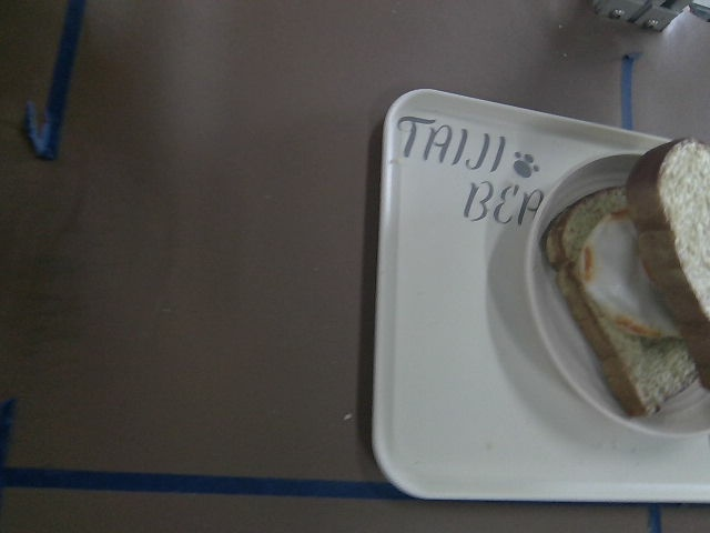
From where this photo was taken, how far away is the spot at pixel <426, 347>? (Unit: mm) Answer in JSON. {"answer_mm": 315}
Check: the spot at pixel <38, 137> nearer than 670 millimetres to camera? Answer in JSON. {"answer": true}
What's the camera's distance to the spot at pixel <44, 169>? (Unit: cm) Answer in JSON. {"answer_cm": 27.8}
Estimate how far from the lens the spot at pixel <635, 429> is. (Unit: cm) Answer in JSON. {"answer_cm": 33.3}
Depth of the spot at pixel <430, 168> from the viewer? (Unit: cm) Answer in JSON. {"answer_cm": 34.0}
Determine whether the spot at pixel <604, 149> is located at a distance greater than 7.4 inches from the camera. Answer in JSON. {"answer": true}
